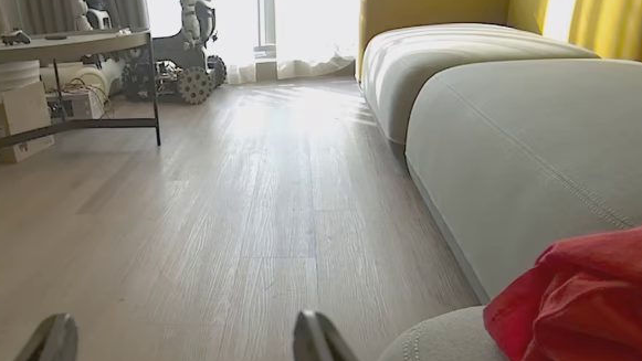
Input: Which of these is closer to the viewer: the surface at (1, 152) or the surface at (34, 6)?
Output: surface at (1, 152)
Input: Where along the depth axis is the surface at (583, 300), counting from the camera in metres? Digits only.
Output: 0.33
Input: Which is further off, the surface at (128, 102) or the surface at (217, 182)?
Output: surface at (128, 102)
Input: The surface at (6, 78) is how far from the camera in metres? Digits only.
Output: 2.16
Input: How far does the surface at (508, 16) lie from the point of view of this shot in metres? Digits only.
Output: 2.76
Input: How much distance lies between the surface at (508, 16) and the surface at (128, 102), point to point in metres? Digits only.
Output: 2.12
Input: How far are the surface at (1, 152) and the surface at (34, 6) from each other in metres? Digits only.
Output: 1.65
